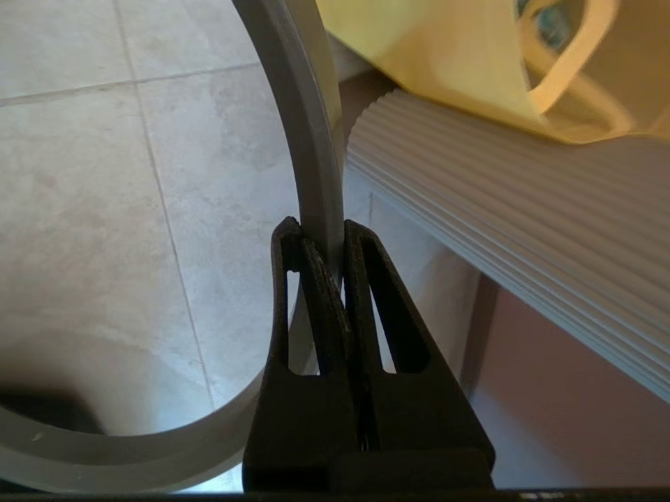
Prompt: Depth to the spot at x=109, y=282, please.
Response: 56.4 cm

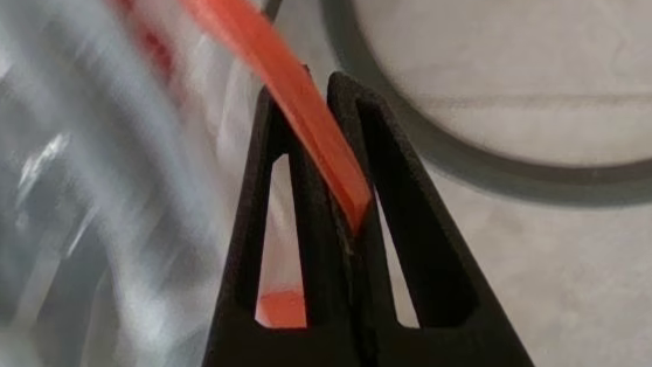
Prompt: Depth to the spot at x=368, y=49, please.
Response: 40.0 cm

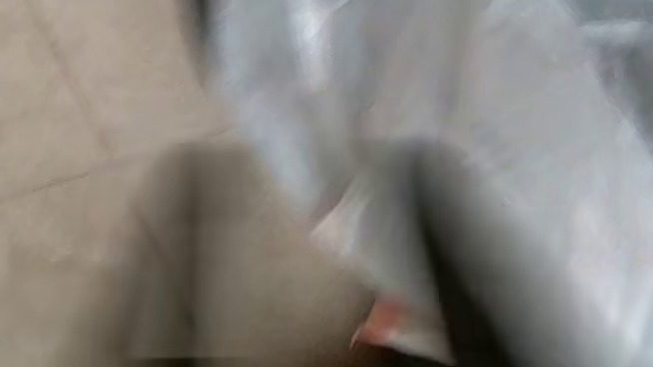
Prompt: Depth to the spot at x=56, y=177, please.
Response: 54.2 cm

